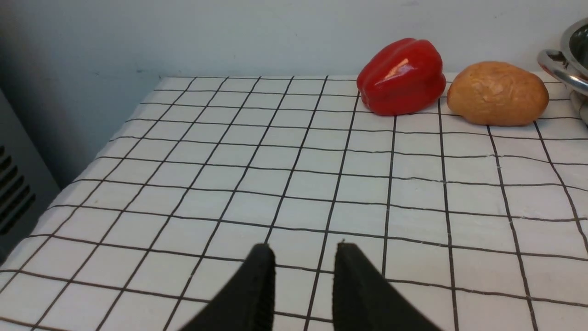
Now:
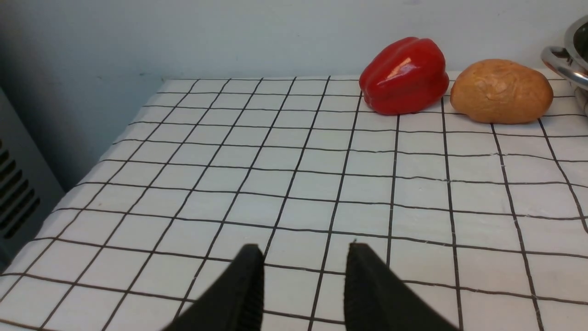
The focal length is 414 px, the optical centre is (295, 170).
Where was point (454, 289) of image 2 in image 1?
[449, 290]
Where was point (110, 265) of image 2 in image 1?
[107, 263]
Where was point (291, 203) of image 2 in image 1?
[288, 203]
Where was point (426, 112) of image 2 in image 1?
[423, 113]
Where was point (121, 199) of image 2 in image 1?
[117, 196]
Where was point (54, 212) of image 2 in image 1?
[50, 209]
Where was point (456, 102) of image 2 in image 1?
[453, 103]
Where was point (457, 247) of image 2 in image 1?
[453, 248]
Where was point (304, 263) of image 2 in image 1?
[300, 262]
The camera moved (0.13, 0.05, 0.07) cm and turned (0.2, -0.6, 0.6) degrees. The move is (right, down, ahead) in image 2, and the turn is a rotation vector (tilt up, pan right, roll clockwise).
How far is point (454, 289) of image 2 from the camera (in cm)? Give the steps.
In image 1: (449, 290)
Lens distortion: small
Corrected for the turn = (449, 290) rotated by (-0.2, 0.6, -0.6) degrees = (455, 290)
Disparity in x = 455 - 454 = 1 px, too small to triangulate
Depth by eye ≈ 27.5 cm
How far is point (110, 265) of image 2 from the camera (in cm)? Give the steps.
In image 1: (107, 263)
Lens distortion: small
Corrected for the turn = (107, 263) rotated by (-0.2, 0.6, -0.6) degrees = (113, 266)
Disparity in x = 113 - 110 = 3 px, too small to triangulate
Depth by eye ≈ 32.3 cm
